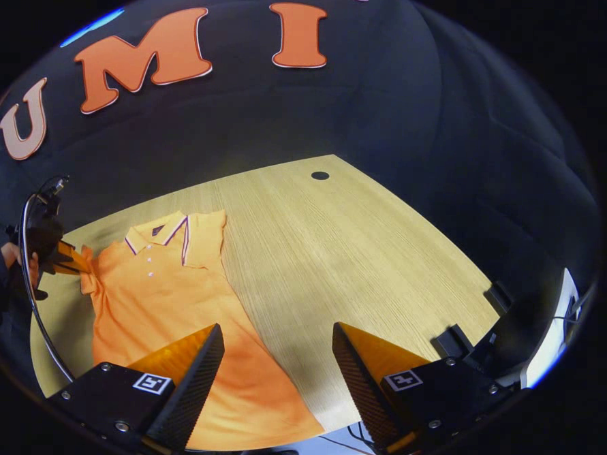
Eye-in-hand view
[request] Please tell me the depth of the spot at (225, 236) as seen from the camera.
[reply] about 428 millimeters
[request] Is the spot at (379, 110) further away from the camera than the spot at (293, 282)?
[reply] yes
[request] What's the depth of the spot at (253, 400) in this frame?
[reply] about 181 millimeters
[request] Would you say the spot at (343, 246) sits under 1000 millimeters away from the camera?
[reply] yes
[request] Are the camera and the spot at (245, 206) separated by more than 1000 millimeters?
[reply] no
[request] From the camera, how far is the spot at (344, 215)?
[reply] about 480 millimeters
